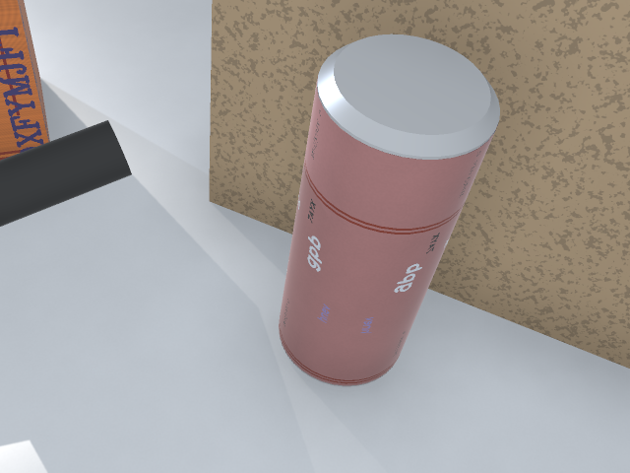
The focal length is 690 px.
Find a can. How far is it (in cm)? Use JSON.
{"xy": [379, 199], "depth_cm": 19.4}
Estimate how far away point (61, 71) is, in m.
0.384
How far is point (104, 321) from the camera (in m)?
0.286
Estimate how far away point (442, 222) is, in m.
0.208
